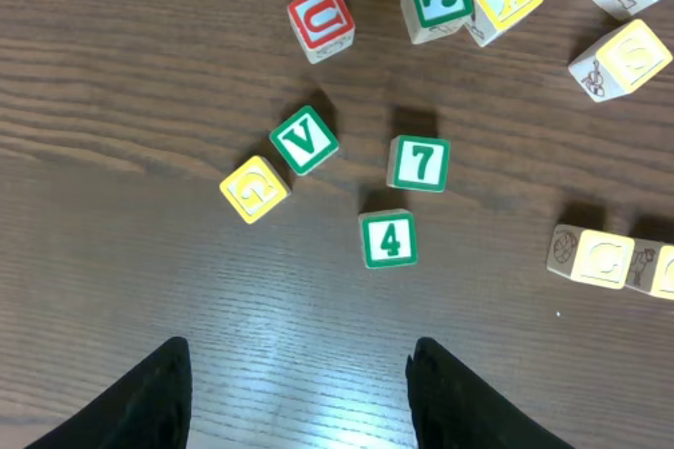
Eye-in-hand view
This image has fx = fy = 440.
Judging by the photo, is the wooden block at (256, 189) more to the left or more to the right than the yellow block at (633, 55)? left
do the fingertips undershoot the yellow block at (633, 55) when the gripper goes 0.4 m forward? no
